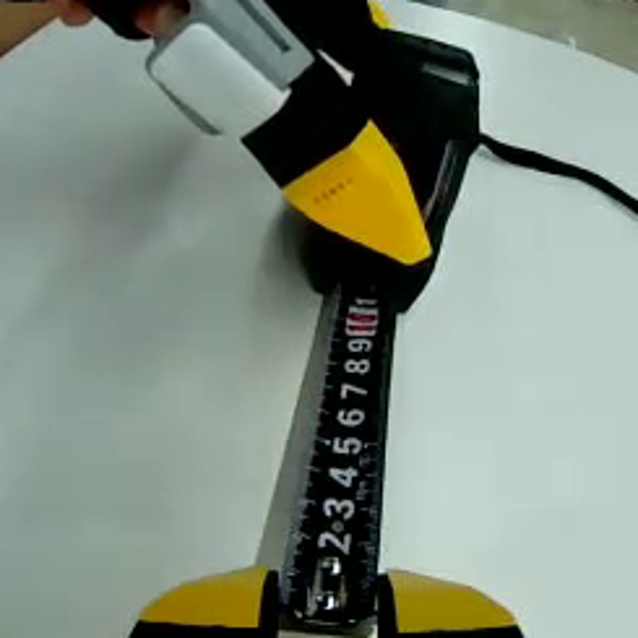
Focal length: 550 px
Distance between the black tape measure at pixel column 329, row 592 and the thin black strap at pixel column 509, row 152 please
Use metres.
0.24
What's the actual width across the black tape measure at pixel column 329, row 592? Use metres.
0.02
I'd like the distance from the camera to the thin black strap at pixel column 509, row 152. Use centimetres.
28
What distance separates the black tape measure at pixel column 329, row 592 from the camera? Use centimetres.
12
